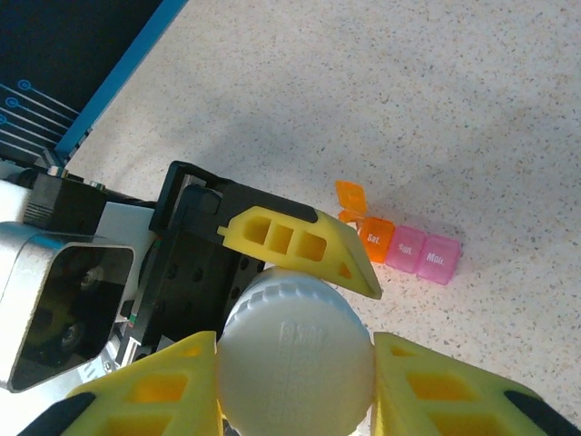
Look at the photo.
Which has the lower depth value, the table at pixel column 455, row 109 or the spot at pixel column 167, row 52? The table at pixel column 455, row 109.
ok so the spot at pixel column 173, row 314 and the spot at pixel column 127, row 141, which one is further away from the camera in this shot The spot at pixel column 127, row 141.
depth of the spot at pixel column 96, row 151 59.5 cm.
